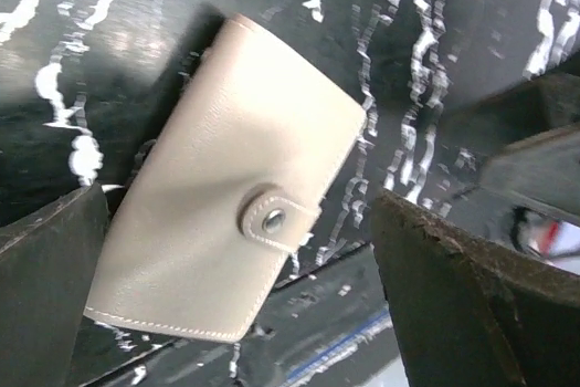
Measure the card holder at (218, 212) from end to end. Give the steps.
Actual span ~ 10.4 cm
Edge pixels: (150, 331), (304, 60)
Span in the image = sqrt((304 - 150)**2 + (331 - 60)**2) = 312 px
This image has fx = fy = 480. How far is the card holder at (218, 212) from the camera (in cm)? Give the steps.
Distance from the camera = focal length * actual span / span in the image = 480 * 10.4 / 312 = 16.0 cm
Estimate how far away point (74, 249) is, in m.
0.121
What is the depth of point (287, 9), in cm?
17.2
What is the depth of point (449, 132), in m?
0.261
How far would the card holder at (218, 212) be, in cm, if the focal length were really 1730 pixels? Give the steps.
Distance from the camera = focal length * actual span / span in the image = 1730 * 10.4 / 312 = 57.7 cm
